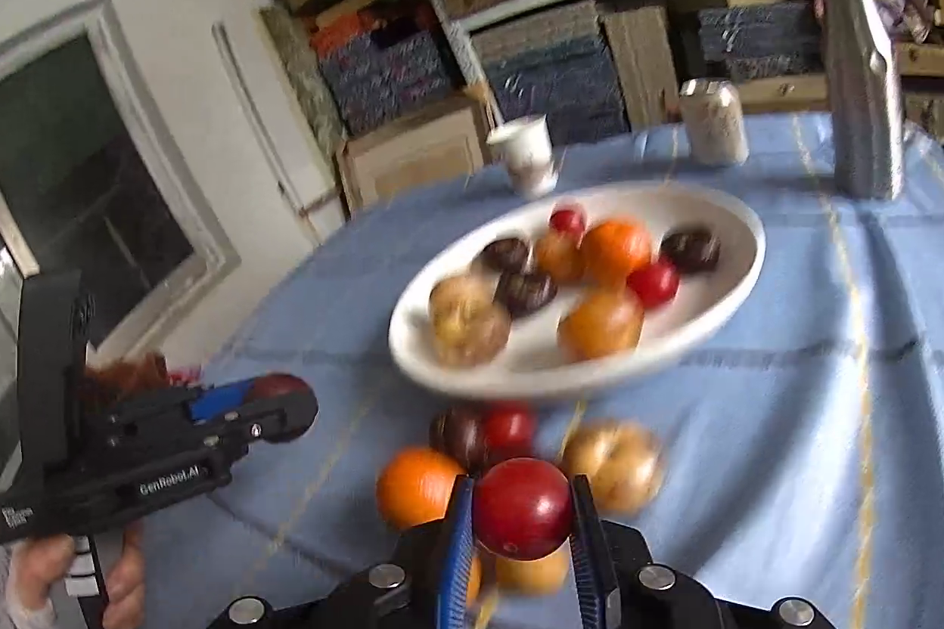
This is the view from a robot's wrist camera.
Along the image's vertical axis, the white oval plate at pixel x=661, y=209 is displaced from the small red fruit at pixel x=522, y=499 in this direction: up.
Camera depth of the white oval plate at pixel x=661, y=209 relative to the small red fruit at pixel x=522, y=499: farther.
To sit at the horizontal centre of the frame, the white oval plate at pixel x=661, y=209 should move left.
